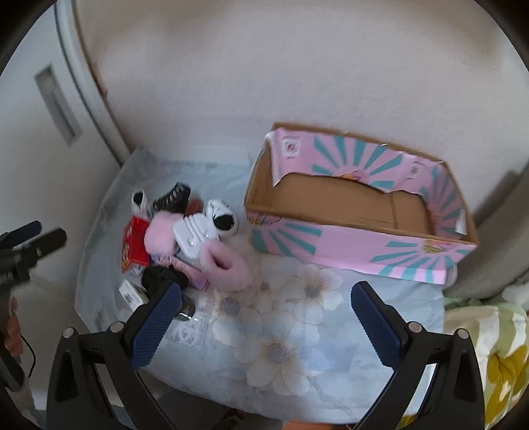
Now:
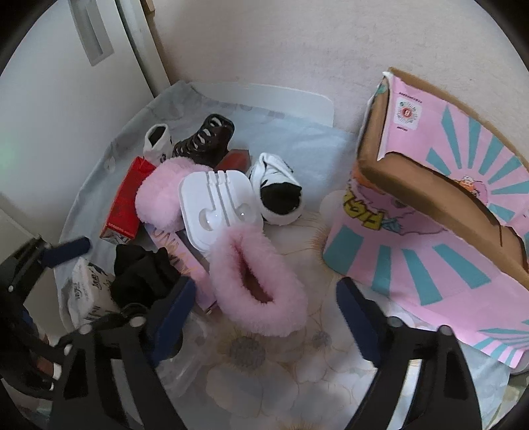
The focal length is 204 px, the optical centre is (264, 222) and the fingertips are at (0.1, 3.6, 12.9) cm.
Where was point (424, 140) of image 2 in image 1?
[307, 160]
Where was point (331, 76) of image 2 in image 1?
[241, 133]
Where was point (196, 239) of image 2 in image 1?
[189, 253]
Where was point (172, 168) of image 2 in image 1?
[161, 219]
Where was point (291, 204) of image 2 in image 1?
[230, 224]
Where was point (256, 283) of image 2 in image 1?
[223, 266]
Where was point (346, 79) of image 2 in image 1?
[251, 133]
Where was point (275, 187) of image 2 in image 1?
[219, 218]
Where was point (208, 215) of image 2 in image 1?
[190, 240]
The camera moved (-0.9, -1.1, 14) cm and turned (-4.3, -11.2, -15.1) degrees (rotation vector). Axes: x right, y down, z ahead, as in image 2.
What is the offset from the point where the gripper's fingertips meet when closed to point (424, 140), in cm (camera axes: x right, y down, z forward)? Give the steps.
In image 1: (307, 160)
Lens distortion: too large to triangulate
Depth ≈ 14.6 cm
Right of the camera ≈ 16.3 cm
Down from the camera ≈ -8.3 cm
Offset = (right, down, depth) − fingertips = (16.3, -8.3, 14.6) − (0.1, 3.6, 12.9) = (16.2, -11.9, 1.7) cm
Between the fingers? no
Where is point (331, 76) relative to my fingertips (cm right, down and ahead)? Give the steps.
In image 1: (241, 133)
Lens distortion: too large to triangulate
Depth ≈ 17.6 cm
Right of the camera ≈ 7.6 cm
Down from the camera ≈ -16.4 cm
Offset = (right, down, depth) − fingertips = (7.6, -16.4, 17.6) − (0.1, 3.6, 12.9) = (7.5, -20.0, 4.7) cm
Between the fingers? no
